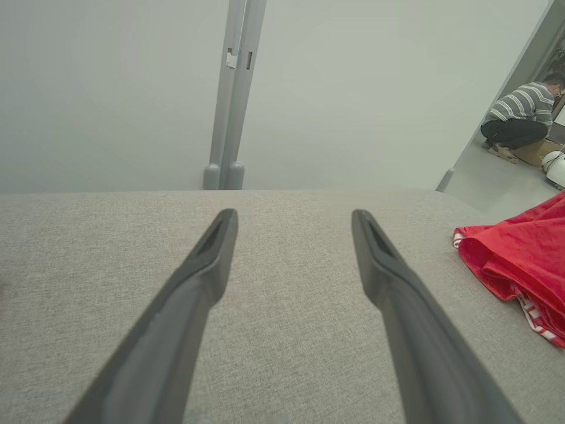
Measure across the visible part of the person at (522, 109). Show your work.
Physical span ≈ 51.5 cm
Edges: (509, 93), (545, 137)
Apparent span = sqrt((545 - 509)^2 + (137 - 93)^2) = 57 px
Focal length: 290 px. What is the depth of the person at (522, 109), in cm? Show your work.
Distance = focal length * physical span / apparent span = 290 * 51.5 / 57 = 262.0 cm
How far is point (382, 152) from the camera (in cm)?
91.2
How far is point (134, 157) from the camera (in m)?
0.572
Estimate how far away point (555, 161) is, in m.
2.330
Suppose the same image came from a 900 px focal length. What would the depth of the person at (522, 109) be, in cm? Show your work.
Distance = focal length * physical span / apparent span = 900 * 51.5 / 57 = 813.2 cm
